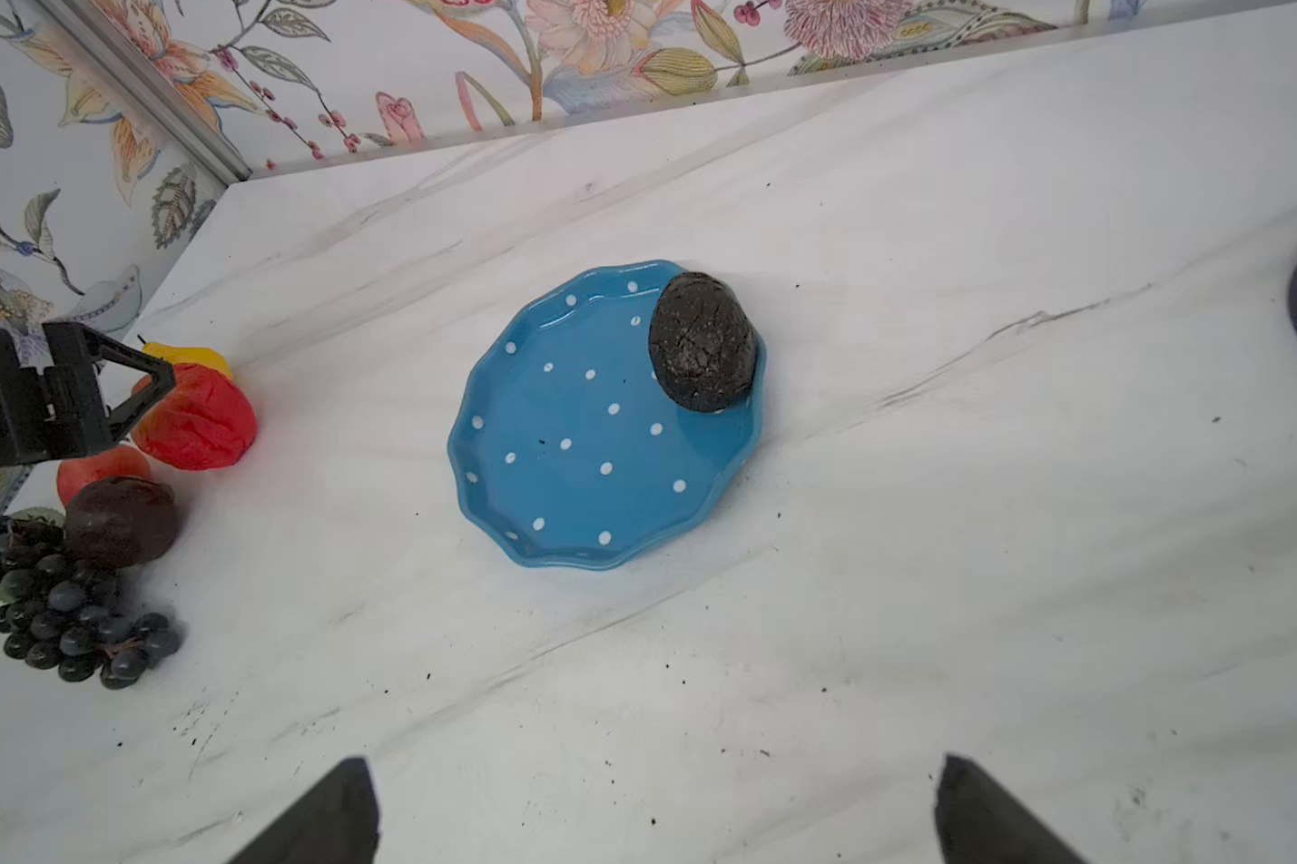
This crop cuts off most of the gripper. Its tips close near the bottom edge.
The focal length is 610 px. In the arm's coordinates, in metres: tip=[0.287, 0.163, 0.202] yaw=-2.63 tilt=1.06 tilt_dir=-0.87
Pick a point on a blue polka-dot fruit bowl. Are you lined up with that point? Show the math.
Blue polka-dot fruit bowl: at (593, 471)
Going straight down, the gripper lands at: (805, 848)
Error right in the image ≈ -0.097 m
Error up in the image ≈ 0.174 m
Image right, in the arm's axes = (cos(yaw), sin(yaw)) = (cos(-2.63), sin(-2.63)) = (-0.872, -0.490)
Image up, in the arm's axes = (-sin(yaw), cos(yaw)) = (0.490, -0.872)
Move = error right × image right + error up × image up = -0.097 × (-0.872, -0.490) + 0.174 × (0.490, -0.872) = (0.170, -0.104) m
New position = tip + move = (0.287, 0.163) + (0.170, -0.104) = (0.457, 0.059) m
Length of the move = √(0.170² + (-0.104)²) = 0.199 m
Lined up (within 0.02 m)? 0.199 ≥ 0.02, so no
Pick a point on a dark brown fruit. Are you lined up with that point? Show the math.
Dark brown fruit: at (702, 331)
Going straight down, the gripper lands at: (805, 848)
Error right in the image ≈ -0.018 m
Error up in the image ≈ 0.204 m
Image right, in the arm's axes = (cos(yaw), sin(yaw)) = (cos(-2.63), sin(-2.63)) = (-0.872, -0.490)
Image up, in the arm's axes = (-sin(yaw), cos(yaw)) = (0.490, -0.872)
Move = error right × image right + error up × image up = -0.018 × (-0.872, -0.490) + 0.204 × (0.490, -0.872) = (0.116, -0.169) m
New position = tip + move = (0.287, 0.163) + (0.116, -0.169) = (0.403, -0.006) m
Length of the move = √(0.116² + (-0.169)²) = 0.205 m
Lined up (within 0.02 m)? 0.205 ≥ 0.02, so no
